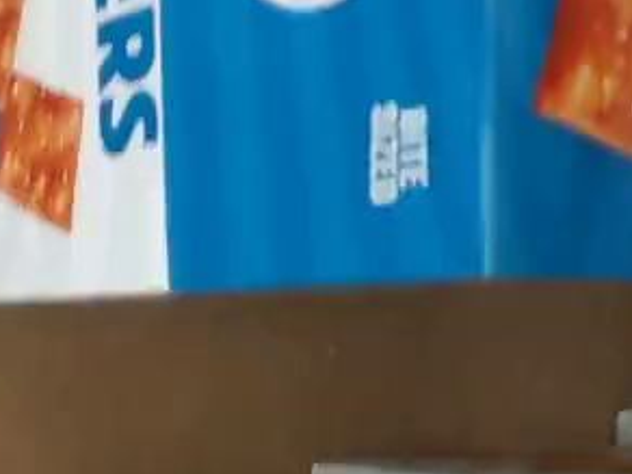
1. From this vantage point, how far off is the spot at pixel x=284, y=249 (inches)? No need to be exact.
The spot at pixel x=284, y=249 sits about 8 inches away.
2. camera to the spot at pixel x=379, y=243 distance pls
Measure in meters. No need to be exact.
It's 0.18 meters away.
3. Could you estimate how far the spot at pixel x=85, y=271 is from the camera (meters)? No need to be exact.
The depth is 0.25 meters.
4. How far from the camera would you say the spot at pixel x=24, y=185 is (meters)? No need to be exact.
Roughly 0.27 meters.
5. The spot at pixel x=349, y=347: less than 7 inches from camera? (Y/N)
N
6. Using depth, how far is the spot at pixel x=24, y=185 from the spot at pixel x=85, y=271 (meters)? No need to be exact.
That's roughly 0.03 meters.
